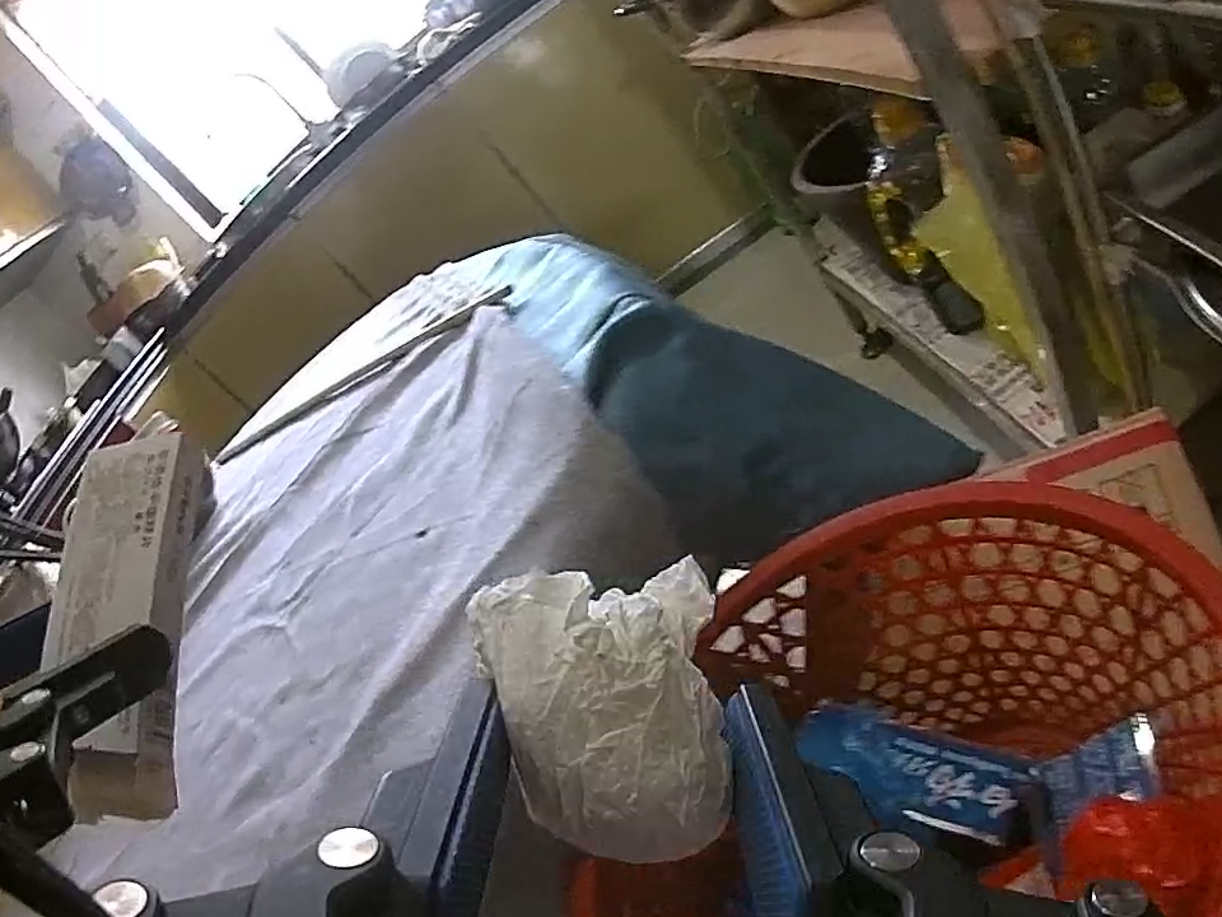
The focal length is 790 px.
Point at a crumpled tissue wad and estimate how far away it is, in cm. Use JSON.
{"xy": [610, 725], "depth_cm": 10.9}
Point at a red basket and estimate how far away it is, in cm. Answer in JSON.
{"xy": [1043, 591], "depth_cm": 26.3}
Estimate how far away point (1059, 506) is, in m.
0.235
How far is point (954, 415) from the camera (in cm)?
100.0
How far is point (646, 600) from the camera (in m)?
0.119
